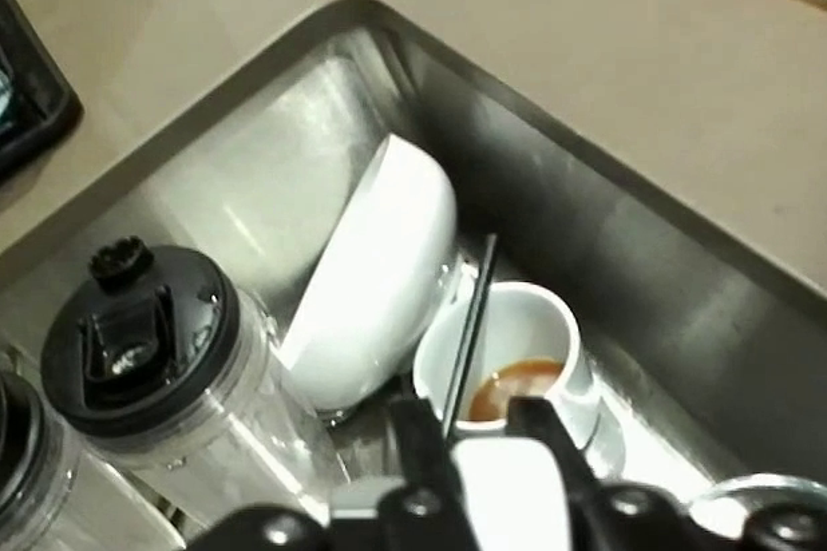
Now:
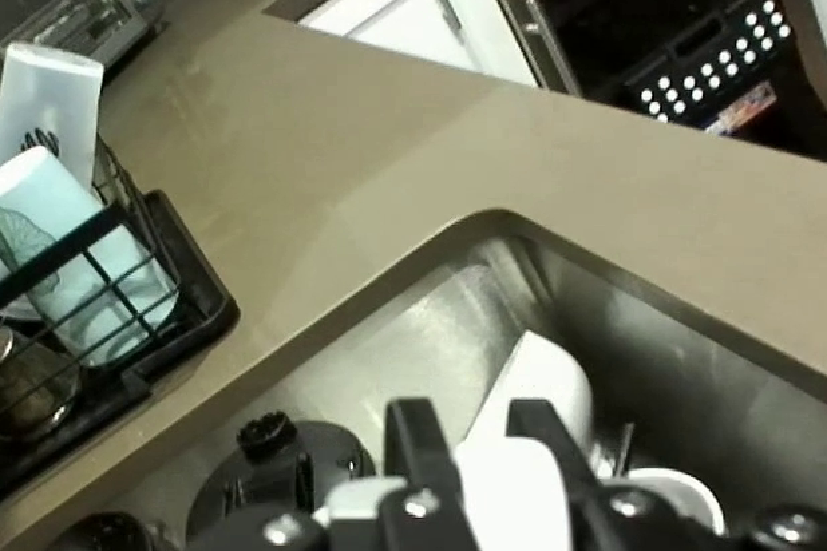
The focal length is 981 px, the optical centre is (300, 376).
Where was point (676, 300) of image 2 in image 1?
[546, 116]
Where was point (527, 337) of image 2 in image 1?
[392, 141]
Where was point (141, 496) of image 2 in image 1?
out of view
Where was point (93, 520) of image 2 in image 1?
out of view
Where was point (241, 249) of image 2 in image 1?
[79, 30]
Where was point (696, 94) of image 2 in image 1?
out of view
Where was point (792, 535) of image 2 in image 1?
on the gripper
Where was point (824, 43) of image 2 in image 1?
out of view
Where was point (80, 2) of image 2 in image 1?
out of view
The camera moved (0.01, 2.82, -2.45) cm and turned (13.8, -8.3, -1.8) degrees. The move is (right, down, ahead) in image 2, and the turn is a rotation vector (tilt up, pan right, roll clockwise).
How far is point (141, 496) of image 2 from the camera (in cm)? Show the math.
In image 1: out of view, so can't triangulate
Depth by eye ≈ 65.9 cm
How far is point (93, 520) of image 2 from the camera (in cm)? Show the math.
In image 1: out of view, so can't triangulate
Depth by eye ≈ 52.7 cm
